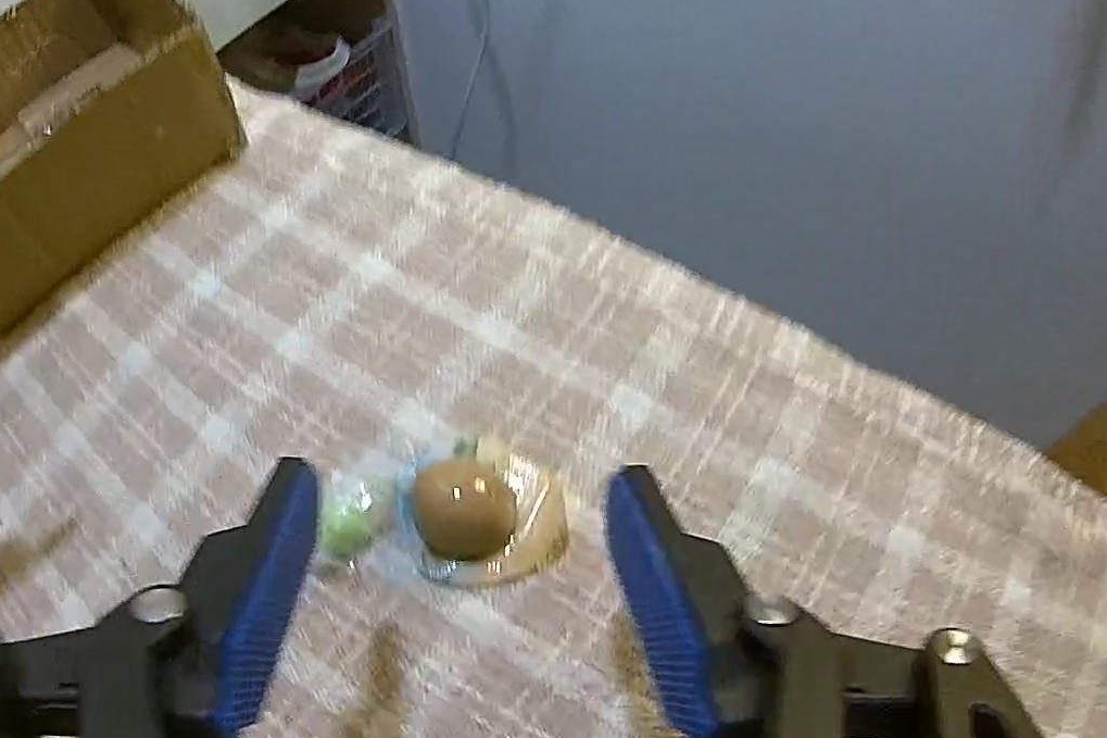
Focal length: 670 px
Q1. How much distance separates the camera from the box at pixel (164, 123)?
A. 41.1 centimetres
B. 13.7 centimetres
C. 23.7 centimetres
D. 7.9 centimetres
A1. C.

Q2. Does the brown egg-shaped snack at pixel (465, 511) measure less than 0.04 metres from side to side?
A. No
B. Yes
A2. B.

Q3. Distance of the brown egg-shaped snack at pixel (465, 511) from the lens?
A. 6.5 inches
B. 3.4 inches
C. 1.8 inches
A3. A.

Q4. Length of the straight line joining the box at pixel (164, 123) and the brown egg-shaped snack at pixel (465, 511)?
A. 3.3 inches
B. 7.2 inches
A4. B.

